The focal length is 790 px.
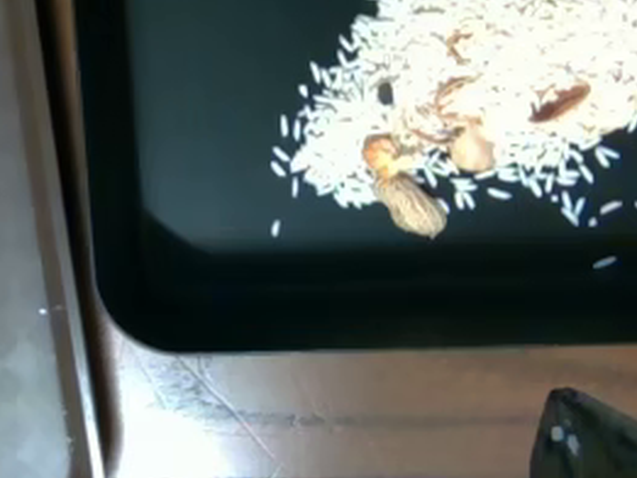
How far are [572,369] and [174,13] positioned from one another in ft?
0.58

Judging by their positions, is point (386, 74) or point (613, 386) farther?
point (613, 386)

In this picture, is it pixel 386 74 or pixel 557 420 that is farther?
pixel 386 74

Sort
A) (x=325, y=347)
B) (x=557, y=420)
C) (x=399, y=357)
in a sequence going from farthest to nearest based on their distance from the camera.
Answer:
1. (x=399, y=357)
2. (x=325, y=347)
3. (x=557, y=420)

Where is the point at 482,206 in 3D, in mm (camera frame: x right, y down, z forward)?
(50, -11, 275)

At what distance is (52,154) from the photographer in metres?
0.26

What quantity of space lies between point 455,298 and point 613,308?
0.05 metres

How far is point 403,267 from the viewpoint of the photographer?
278 mm

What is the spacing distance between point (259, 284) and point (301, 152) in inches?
1.85

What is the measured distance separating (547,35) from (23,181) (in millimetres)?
177

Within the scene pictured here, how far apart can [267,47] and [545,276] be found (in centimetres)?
11.7

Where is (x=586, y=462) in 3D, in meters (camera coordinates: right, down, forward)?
(0.027, 0.023, 0.095)

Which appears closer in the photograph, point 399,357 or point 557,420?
point 557,420

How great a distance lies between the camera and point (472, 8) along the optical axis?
0.858 feet

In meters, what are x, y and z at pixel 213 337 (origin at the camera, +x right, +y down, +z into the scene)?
(-0.035, 0.032, 0.260)

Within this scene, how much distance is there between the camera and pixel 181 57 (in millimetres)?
260

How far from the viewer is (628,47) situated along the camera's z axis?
0.876 feet

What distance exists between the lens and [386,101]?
26.6 centimetres

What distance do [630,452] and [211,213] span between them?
0.641 feet

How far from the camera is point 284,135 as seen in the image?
0.27 meters

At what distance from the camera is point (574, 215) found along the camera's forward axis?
278 mm

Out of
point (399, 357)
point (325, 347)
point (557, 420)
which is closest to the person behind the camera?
point (557, 420)

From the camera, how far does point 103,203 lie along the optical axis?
251 millimetres
